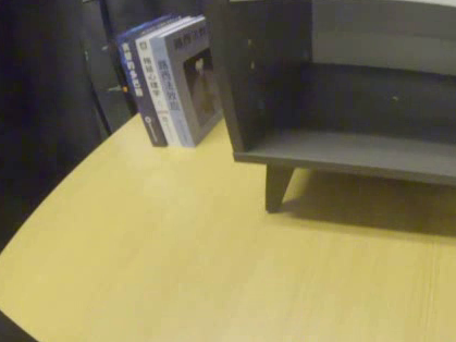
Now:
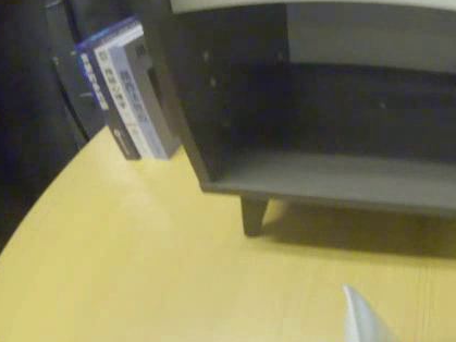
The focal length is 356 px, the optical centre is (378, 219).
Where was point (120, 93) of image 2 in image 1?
[155, 81]
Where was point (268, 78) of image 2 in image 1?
[295, 73]
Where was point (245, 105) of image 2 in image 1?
[276, 91]
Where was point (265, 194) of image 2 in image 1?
[291, 162]
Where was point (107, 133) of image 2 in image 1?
[137, 120]
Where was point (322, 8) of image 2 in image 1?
[344, 15]
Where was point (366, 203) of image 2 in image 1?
[381, 171]
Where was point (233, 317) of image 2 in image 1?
[251, 279]
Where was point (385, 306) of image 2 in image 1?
[395, 279]
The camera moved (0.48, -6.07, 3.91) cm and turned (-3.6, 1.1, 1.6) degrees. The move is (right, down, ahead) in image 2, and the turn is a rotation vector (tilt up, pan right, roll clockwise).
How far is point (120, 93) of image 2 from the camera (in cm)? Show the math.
Same point in image 1: (155, 81)
Lens distortion: too large to triangulate
Depth: about 39.3 cm
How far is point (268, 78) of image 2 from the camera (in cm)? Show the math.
Same point in image 1: (295, 73)
Lens distortion: too large to triangulate
Depth: about 40.6 cm
